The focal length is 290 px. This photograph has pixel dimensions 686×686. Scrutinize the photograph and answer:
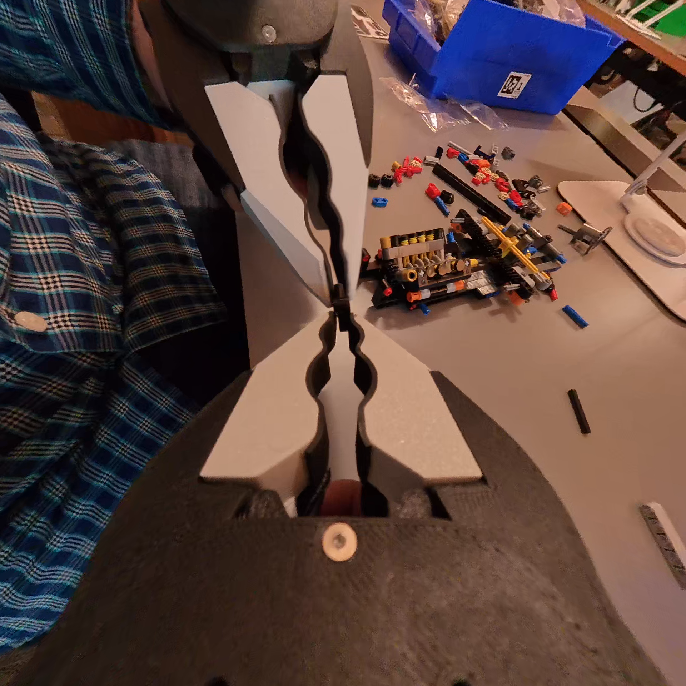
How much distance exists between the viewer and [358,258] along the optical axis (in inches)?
5.78

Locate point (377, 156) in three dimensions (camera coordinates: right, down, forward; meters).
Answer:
(0.038, -0.206, 0.318)

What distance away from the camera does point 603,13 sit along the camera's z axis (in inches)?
56.49

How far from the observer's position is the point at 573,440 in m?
0.196

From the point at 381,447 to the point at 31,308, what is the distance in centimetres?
18.2

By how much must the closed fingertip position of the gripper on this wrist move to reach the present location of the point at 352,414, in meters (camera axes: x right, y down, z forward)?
(0.005, 0.058, 0.020)

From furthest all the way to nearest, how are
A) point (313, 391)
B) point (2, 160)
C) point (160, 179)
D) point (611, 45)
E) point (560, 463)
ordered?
point (611, 45) → point (160, 179) → point (560, 463) → point (2, 160) → point (313, 391)

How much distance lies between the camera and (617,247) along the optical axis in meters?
0.325

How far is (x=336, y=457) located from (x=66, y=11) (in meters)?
0.283

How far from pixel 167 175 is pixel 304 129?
262 millimetres

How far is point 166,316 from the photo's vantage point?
0.802ft

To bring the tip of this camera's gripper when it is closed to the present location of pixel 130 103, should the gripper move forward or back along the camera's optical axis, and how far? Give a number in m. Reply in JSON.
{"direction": "forward", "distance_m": 0.040}

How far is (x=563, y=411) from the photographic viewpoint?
20.6 centimetres

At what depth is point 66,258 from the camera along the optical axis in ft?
0.509

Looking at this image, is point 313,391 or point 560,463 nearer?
point 313,391

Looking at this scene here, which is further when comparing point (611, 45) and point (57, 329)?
point (611, 45)

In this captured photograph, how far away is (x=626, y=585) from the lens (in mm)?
158

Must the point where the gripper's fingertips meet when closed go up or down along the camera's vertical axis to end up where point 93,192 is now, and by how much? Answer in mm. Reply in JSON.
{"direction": "up", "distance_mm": 124}

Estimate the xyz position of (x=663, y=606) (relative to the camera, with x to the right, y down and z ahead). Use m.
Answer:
(0.174, 0.143, 0.156)

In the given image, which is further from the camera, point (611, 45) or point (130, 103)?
point (611, 45)

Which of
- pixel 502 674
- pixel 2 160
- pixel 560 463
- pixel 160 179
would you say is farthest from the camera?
pixel 160 179

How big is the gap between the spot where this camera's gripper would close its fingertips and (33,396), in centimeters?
16.7

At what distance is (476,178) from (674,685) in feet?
1.321

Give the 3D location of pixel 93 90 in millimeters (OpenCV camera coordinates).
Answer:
(-167, -168, 192)

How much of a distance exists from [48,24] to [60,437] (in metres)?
0.238

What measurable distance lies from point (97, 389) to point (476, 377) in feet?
0.853

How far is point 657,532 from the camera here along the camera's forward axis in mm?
173
